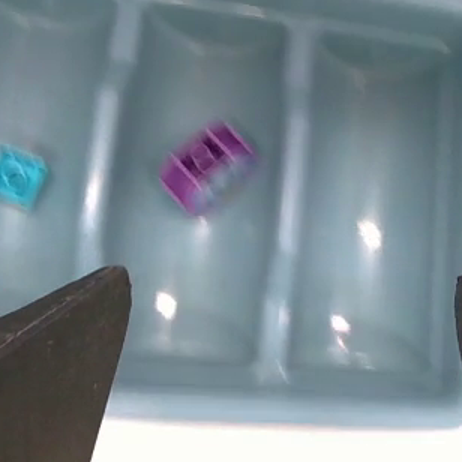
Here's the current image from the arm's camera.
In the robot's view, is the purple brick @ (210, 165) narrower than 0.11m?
Yes.
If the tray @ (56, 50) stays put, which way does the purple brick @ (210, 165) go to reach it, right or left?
Left.
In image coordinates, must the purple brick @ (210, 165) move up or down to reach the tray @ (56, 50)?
Up.
